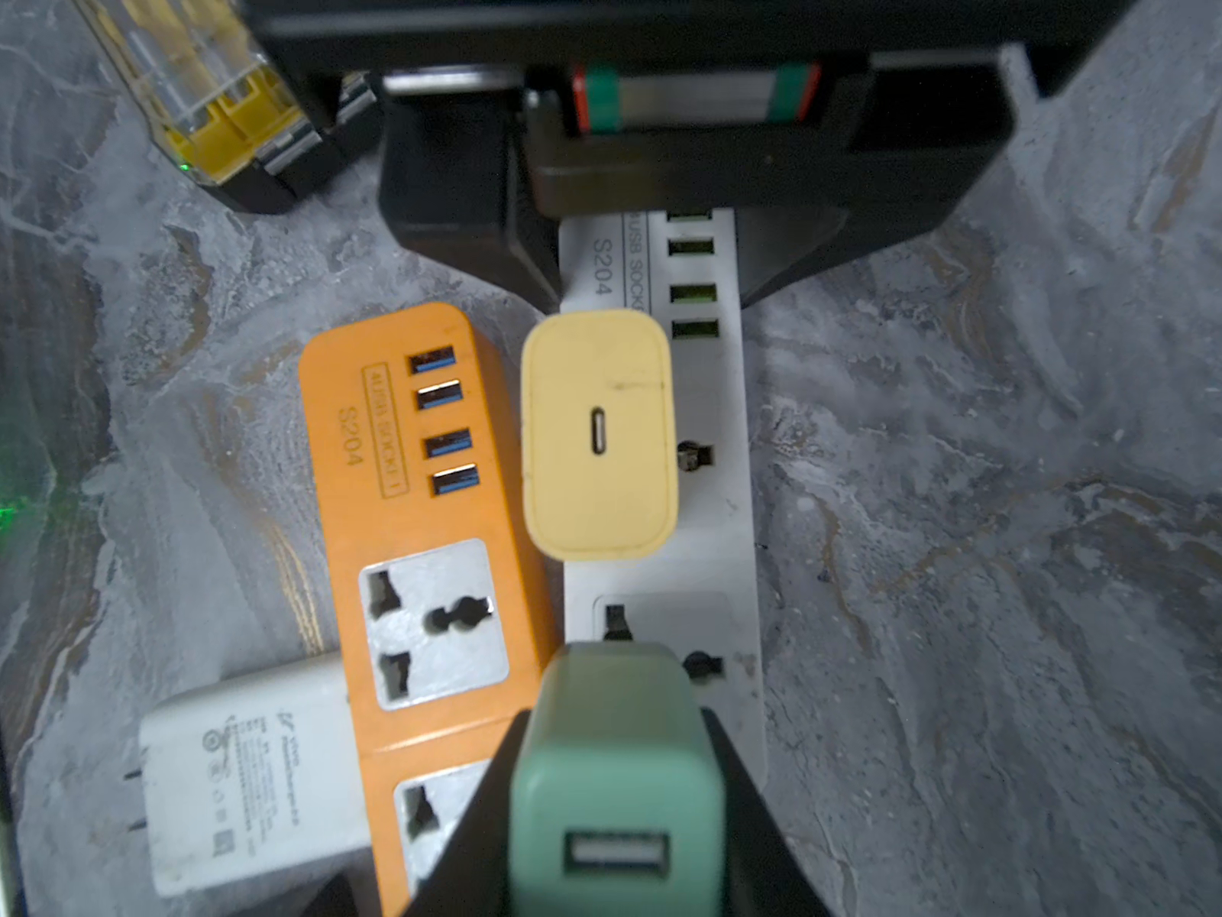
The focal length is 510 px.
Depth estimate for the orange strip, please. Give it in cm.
about 13.3 cm
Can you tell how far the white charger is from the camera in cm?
about 13.0 cm
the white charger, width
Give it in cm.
about 5.5 cm
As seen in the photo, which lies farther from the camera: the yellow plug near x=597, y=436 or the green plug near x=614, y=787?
the yellow plug
